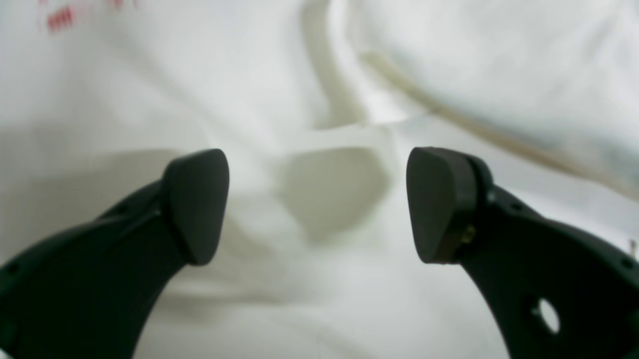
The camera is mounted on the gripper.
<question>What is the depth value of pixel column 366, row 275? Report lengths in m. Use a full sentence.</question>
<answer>Pixel column 366, row 275 appears at a camera distance of 0.154 metres.</answer>
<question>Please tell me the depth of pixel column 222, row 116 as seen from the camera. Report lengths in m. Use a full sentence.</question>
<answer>The range from the camera to pixel column 222, row 116 is 0.151 metres.</answer>
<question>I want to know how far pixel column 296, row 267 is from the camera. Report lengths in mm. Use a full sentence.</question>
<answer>The estimated depth of pixel column 296, row 267 from the camera is 158 millimetres.</answer>
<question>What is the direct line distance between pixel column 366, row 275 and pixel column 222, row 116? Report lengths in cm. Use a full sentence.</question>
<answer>A straight line from pixel column 366, row 275 to pixel column 222, row 116 would be 12.1 centimetres long.</answer>
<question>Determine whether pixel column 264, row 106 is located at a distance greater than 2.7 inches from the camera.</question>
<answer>Yes.</answer>
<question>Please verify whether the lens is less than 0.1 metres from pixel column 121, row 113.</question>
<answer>No.</answer>
